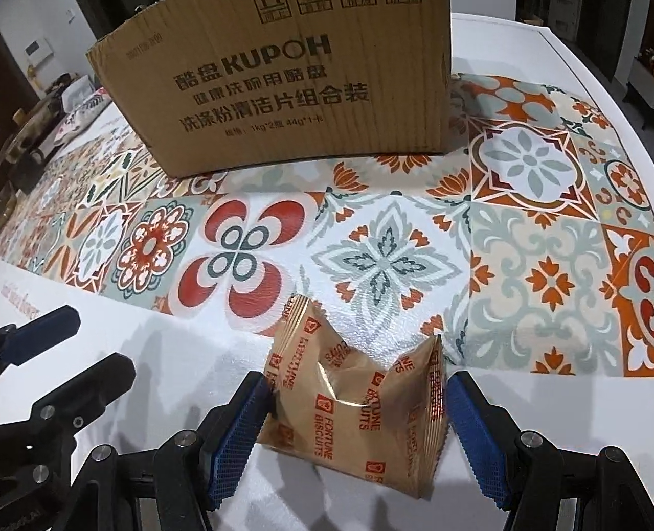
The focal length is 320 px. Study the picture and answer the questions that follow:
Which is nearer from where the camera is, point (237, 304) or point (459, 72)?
point (237, 304)

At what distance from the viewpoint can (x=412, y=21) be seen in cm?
11.6

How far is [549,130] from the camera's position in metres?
0.190

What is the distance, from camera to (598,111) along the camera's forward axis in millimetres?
194

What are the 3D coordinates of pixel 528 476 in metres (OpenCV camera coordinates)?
(0.047, 0.049, 0.051)

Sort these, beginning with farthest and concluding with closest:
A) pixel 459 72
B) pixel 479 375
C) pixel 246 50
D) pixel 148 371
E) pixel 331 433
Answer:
pixel 459 72
pixel 148 371
pixel 246 50
pixel 479 375
pixel 331 433

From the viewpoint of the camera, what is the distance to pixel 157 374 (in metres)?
0.163

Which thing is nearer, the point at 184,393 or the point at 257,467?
the point at 257,467

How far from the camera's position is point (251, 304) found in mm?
170

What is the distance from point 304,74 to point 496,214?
136 mm

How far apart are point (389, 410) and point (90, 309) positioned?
25.1 cm

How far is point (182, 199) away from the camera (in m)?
0.240

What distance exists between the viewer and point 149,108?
0.180 meters

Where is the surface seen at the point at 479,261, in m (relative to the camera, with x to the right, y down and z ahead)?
(0.078, -0.003, 0.150)

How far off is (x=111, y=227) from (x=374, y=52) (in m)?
0.275

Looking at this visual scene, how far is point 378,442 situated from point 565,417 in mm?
90

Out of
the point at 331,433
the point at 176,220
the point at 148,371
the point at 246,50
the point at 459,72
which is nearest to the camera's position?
the point at 331,433

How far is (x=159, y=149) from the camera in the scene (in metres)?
0.219

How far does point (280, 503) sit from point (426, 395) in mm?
86

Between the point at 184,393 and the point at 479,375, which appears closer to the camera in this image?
the point at 479,375

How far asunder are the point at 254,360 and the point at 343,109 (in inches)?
5.94

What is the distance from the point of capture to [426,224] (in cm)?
16.9

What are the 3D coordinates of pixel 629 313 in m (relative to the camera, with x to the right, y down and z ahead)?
(0.163, 0.022, 0.110)
